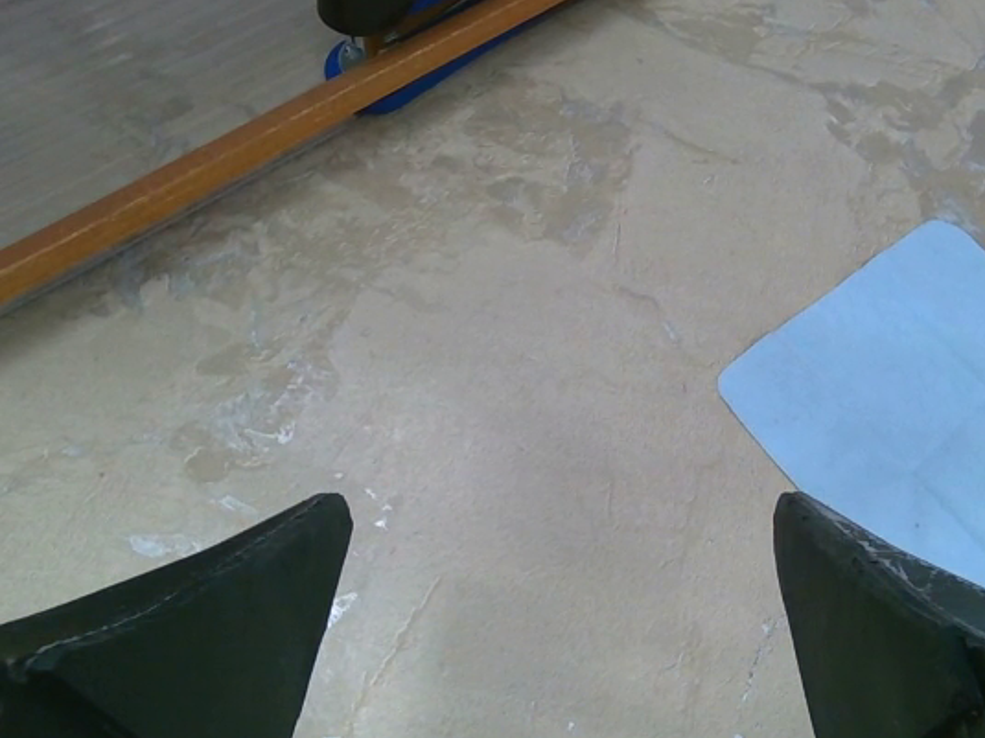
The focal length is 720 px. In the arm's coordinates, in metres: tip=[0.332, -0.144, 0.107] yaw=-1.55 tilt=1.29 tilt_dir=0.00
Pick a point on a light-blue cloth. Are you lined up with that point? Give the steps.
Light-blue cloth: at (927, 400)
Where the gripper would land if it went straight down: (547, 590)
Error right in the image: about 0.140 m
Error up in the image: about 0.071 m
Image right, in the arm's axes = (cos(yaw), sin(yaw)) = (cos(-1.55), sin(-1.55)) = (0.021, -1.000)
Image up, in the arm's axes = (-sin(yaw), cos(yaw)) = (1.000, 0.021)
Move = error right * image right + error up * image up = 0.140 * (0.021, -1.000) + 0.071 * (1.000, 0.021) = (0.074, -0.139) m
Goal = tip + move = (0.332, -0.144) + (0.074, -0.139) = (0.406, -0.283) m
Length of the move = sqrt(0.074^2 + (-0.139)^2) = 0.157 m
Lined up (within 0.02 m)? 0.157 >= 0.02, so no
